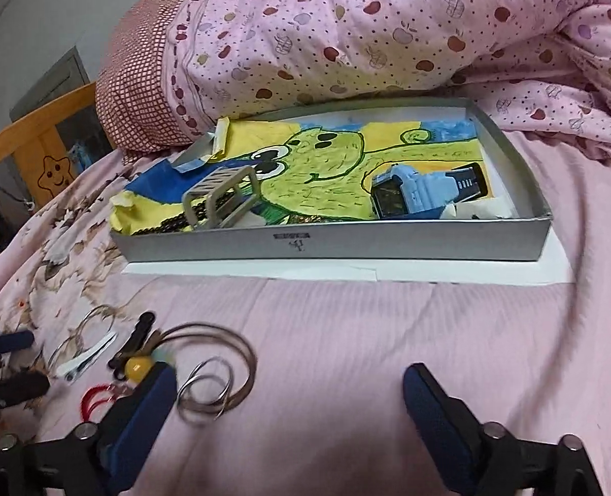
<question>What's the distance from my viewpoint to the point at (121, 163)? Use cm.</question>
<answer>53.7 cm.</answer>
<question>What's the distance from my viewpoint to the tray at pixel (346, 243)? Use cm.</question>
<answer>18.6 cm.</answer>
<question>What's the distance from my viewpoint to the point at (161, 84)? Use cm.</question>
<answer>38.3 cm.</answer>
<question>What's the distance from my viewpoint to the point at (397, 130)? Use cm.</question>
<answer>33.1 cm.</answer>
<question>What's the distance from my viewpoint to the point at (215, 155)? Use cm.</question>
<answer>38.3 cm.</answer>
